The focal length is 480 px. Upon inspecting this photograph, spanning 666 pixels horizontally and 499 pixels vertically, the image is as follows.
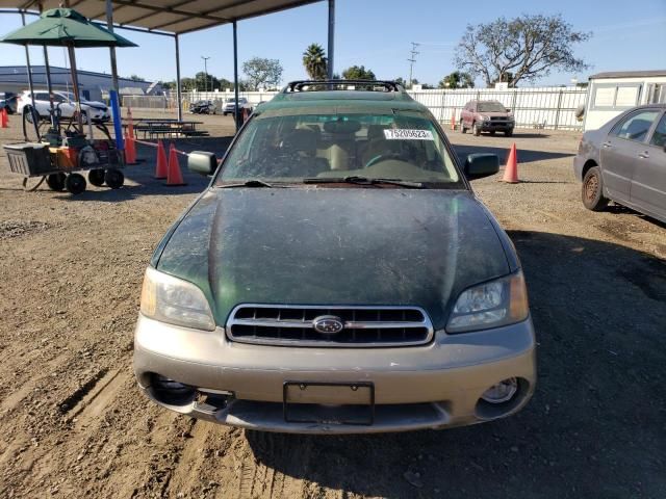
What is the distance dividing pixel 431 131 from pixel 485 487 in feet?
7.77

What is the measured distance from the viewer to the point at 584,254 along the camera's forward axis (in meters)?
5.52

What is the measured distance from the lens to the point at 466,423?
6.73ft

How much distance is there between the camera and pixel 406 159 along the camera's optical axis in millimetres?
3389

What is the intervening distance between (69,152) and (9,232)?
253 centimetres

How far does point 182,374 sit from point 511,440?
1.69 meters

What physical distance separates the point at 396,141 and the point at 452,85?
57.9 m

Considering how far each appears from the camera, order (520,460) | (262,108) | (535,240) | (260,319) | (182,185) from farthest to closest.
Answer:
(182,185) → (535,240) → (262,108) → (520,460) → (260,319)

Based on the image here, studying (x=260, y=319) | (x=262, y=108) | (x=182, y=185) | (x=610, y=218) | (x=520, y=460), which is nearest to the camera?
(x=260, y=319)

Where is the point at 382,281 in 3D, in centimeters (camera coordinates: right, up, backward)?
(21, -14, -208)

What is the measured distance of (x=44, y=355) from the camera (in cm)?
324

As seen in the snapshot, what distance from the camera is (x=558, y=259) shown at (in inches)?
209

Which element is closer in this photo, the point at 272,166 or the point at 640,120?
the point at 272,166

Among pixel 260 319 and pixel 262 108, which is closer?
pixel 260 319

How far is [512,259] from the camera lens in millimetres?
2314

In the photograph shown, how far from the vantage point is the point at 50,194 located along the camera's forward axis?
8.59 metres

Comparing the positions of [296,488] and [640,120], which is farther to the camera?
[640,120]

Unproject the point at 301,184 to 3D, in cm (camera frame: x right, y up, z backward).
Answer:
(-21, 42, -313)

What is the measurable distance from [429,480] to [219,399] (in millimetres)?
1032

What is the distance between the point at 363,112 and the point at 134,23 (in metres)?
19.4

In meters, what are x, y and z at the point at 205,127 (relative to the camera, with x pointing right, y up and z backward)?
(-7.52, 7.21, -28.44)

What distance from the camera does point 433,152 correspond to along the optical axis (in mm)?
3434

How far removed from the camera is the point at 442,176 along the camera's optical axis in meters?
3.27
